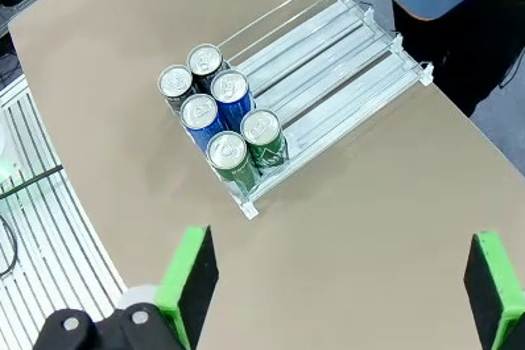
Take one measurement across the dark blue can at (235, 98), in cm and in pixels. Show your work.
Physical span ≈ 4.7 cm
Edge pixels: (218, 106), (249, 93)
Apparent span = √((249 − 218)² + (106 − 93)²) = 34 px
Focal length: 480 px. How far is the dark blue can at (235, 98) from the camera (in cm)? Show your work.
Depth = focal length × physical span / apparent span = 480 × 4.7 / 34 = 66.4 cm
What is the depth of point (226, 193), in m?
0.71
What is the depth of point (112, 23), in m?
0.86
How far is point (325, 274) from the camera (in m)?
0.66
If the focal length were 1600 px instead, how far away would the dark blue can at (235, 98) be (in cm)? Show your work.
Depth = focal length × physical span / apparent span = 1600 × 4.7 / 34 = 221.2 cm
